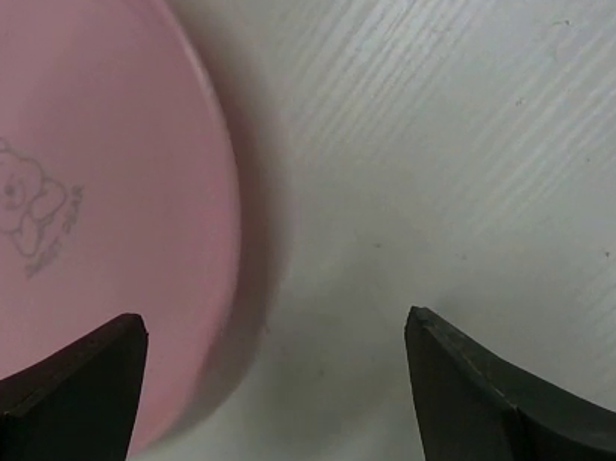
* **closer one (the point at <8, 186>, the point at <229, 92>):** the point at <229, 92>
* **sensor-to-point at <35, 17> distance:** 202 mm
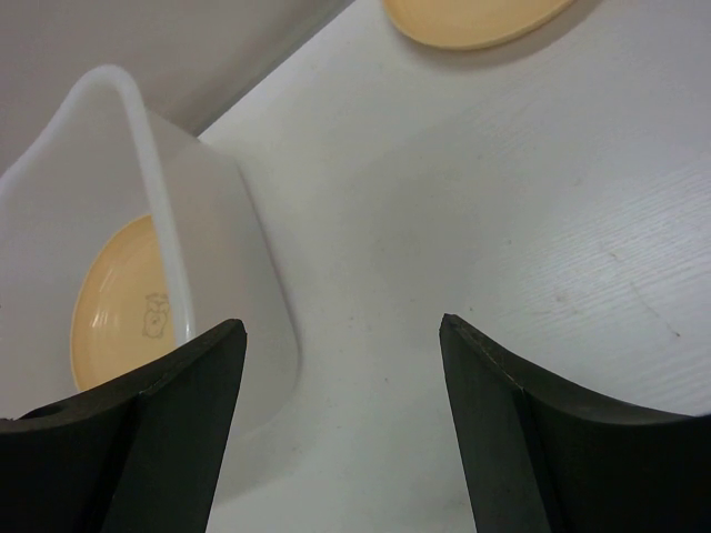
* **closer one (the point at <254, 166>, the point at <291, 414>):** the point at <291, 414>
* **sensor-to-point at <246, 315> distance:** 328 mm
